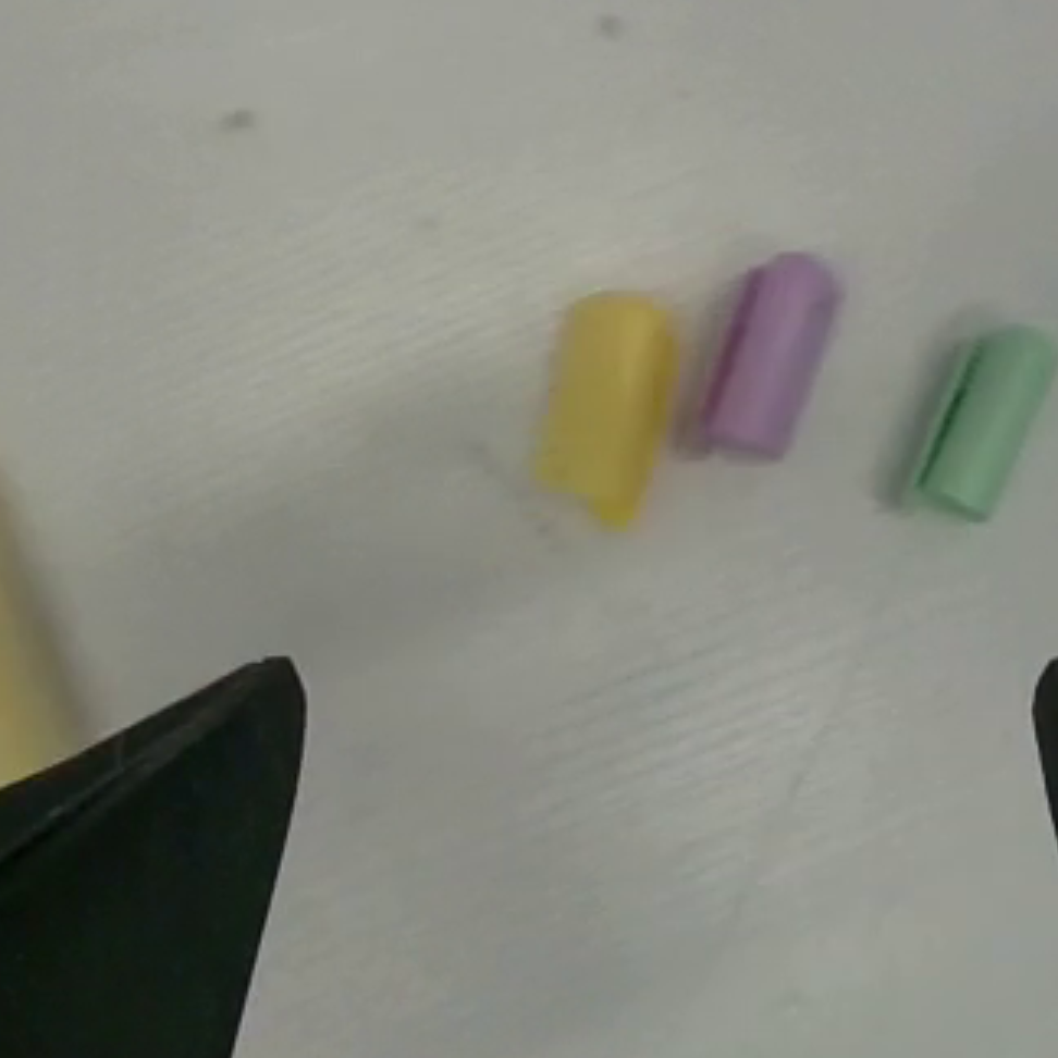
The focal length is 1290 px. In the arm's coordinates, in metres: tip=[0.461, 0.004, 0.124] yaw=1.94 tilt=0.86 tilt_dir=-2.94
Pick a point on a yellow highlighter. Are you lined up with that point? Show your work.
Yellow highlighter: at (622, 354)
Where the gripper would land if lowered vertically: (565, 553)
Error right in the image ≈ 0.009 m
Error up in the image ≈ 0.039 m
Image right, in the arm's axes = (cos(yaw), sin(yaw)) = (cos(1.94), sin(1.94)) = (-0.361, 0.933)
Image up, in the arm's axes = (-sin(yaw), cos(yaw)) = (-0.933, -0.361)
Move = error right × image right + error up × image up = 0.009 × (-0.361, 0.933) + 0.039 × (-0.933, -0.361) = (-0.040, -0.006) m
Target = tip + move = (0.461, 0.004) + (-0.040, -0.006) = (0.421, -0.002) m
Distance to move = √((-0.040)² + (-0.006)²) = 0.040 m
Lined up (within 0.02 m)? 0.040 ≥ 0.02, so no
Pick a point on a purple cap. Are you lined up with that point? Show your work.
Purple cap: at (788, 305)
Where the gripper would land if lowered vertically: (565, 553)
Error right in the image ≈ 0.042 m
Error up in the image ≈ 0.049 m
Image right, in the arm's axes = (cos(yaw), sin(yaw)) = (cos(1.94), sin(1.94)) = (-0.361, 0.933)
Image up, in the arm's axes = (-sin(yaw), cos(yaw)) = (-0.933, -0.361)
Move = error right × image right + error up × image up = 0.042 × (-0.361, 0.933) + 0.049 × (-0.933, -0.361) = (-0.061, 0.021) m
Target = tip + move = (0.461, 0.004) + (-0.061, 0.021) = (0.400, 0.025) m
Distance to move = √((-0.061)² + 0.021²) = 0.065 m
Lined up (within 0.02 m)? 0.065 ≥ 0.02, so no
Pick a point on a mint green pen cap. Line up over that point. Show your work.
Mint green pen cap: at (1004, 370)
Where the gripper would land if lowered vertically: (565, 553)
Error right in the image ≈ 0.087 m
Error up in the image ≈ 0.037 m
Image right, in the arm's axes = (cos(yaw), sin(yaw)) = (cos(1.94), sin(1.94)) = (-0.361, 0.933)
Image up, in the arm's axes = (-sin(yaw), cos(yaw)) = (-0.933, -0.361)
Move = error right × image right + error up × image up = 0.087 × (-0.361, 0.933) + 0.037 × (-0.933, -0.361) = (-0.066, 0.068) m
Target = tip + move = (0.461, 0.004) + (-0.066, 0.068) = (0.395, 0.072) m
Distance to move = √((-0.066)² + 0.068²) = 0.095 m
Lined up before moving (within 0.02 m)? 0.095 ≥ 0.02, so no
